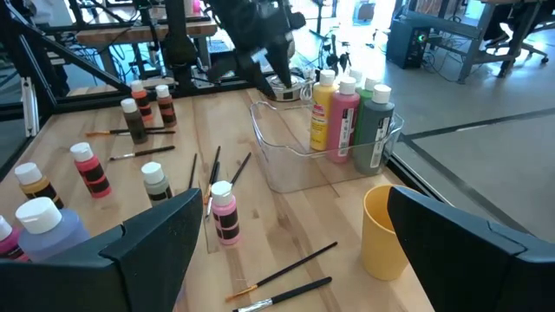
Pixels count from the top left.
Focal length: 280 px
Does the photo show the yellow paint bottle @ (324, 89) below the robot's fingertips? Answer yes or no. No.
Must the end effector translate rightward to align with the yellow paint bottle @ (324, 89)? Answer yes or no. yes
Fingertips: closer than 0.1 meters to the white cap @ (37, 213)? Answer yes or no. no
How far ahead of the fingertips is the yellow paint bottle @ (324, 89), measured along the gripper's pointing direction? Still 43.7 centimeters.
